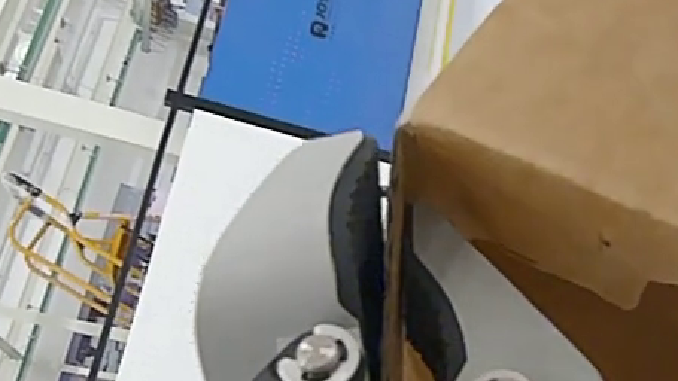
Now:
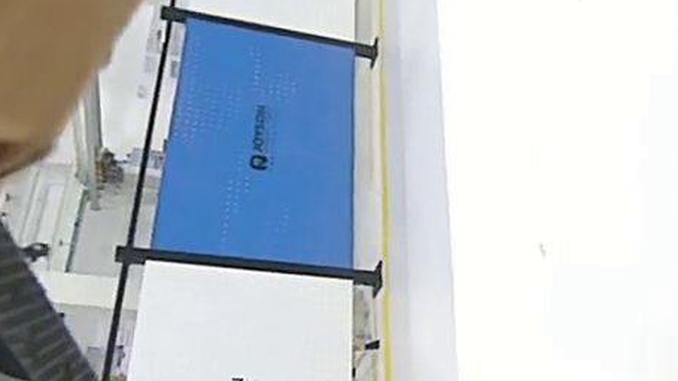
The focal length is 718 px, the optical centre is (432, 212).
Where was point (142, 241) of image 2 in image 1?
[192, 89]
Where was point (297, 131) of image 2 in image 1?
[362, 4]
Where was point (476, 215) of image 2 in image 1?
hidden
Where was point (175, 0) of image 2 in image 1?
out of view
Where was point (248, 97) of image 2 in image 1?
out of view
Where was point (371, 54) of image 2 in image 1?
out of view
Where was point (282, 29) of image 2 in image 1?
out of view
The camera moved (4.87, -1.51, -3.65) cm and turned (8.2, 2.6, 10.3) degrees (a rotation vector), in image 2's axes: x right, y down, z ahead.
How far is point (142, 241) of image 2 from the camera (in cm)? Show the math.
Match in image 1: (192, 89)
Lens distortion: small
Without the rotation = (192, 89) rotated by (-8.2, -2.6, -10.3) degrees = (149, 239)
Parallax in x = 149 - 142 = 7 px, too small to triangulate
Depth ~ 309.6 cm
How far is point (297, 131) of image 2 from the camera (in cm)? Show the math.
Match in image 1: (362, 4)
Lens distortion: small
Without the rotation = (362, 4) rotated by (-8.2, -2.6, -10.3) degrees = (305, 128)
Parallax in x = 305 - 297 = 8 px, too small to triangulate
Depth ~ 356.7 cm
